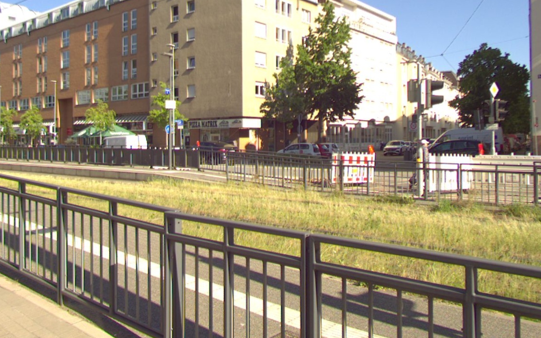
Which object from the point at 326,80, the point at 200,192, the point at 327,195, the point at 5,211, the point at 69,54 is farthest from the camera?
the point at 69,54

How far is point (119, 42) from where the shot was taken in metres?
54.0

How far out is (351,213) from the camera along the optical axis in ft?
33.6

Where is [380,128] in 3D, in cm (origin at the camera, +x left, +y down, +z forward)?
(-1521, -561, 6893)

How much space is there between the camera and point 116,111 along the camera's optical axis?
5470 centimetres

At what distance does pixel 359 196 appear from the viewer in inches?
507

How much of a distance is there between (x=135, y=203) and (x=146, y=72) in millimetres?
42293

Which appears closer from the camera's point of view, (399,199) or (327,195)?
(399,199)

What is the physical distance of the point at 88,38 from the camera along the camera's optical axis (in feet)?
190

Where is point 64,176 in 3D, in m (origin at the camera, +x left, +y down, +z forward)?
(8.87, 0.31, 20.10)

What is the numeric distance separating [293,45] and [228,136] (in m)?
11.7

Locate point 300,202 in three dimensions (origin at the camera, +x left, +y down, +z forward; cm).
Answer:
(-67, 74, 1147)

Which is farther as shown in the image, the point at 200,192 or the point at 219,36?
the point at 219,36

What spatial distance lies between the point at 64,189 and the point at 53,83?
55.7 m

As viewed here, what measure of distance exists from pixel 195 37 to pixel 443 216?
39715 mm

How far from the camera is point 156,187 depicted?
1555 cm

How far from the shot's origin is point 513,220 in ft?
31.0

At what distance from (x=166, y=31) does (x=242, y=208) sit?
135 ft

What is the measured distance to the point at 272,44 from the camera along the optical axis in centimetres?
4587

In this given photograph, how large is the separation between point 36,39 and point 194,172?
59.2m

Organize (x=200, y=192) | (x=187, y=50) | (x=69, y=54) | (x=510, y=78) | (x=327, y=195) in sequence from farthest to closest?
1. (x=69, y=54)
2. (x=510, y=78)
3. (x=187, y=50)
4. (x=200, y=192)
5. (x=327, y=195)

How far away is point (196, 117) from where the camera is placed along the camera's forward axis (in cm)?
4593

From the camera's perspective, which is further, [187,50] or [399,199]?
[187,50]
